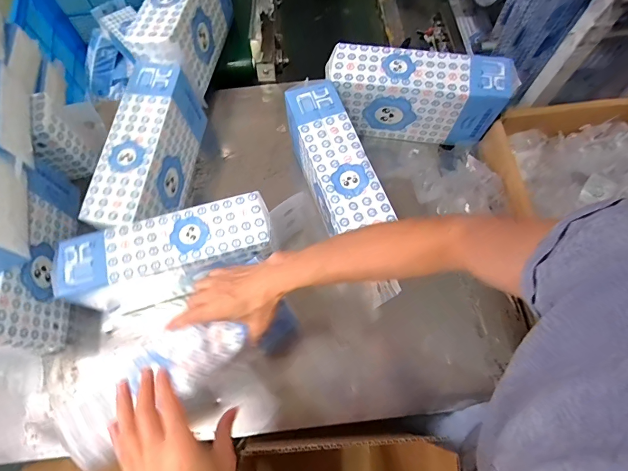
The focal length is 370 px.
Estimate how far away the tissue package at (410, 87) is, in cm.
74.7
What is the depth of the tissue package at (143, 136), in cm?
70.8
